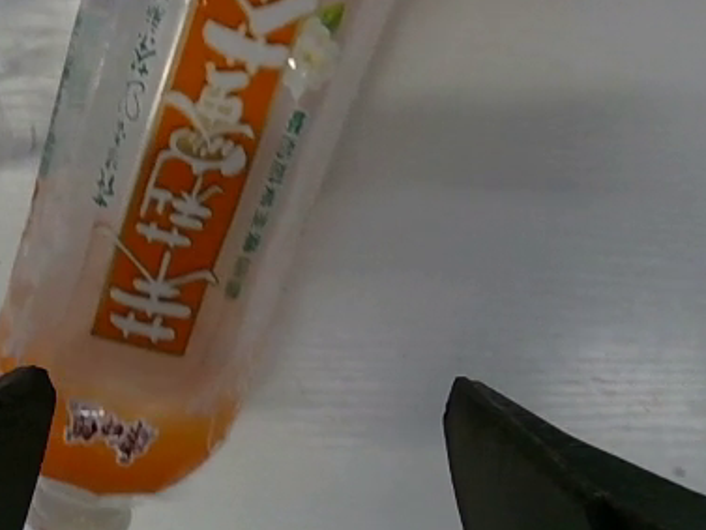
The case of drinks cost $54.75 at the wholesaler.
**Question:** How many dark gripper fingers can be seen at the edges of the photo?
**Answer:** Two fingers

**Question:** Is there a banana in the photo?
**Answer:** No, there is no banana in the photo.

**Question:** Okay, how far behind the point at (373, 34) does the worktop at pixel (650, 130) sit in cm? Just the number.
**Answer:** 4.6

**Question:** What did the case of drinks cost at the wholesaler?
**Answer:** The case of drinks cost $54.75.

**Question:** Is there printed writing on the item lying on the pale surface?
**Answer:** Yes, there is

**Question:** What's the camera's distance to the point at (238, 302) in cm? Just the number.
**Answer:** 15.4

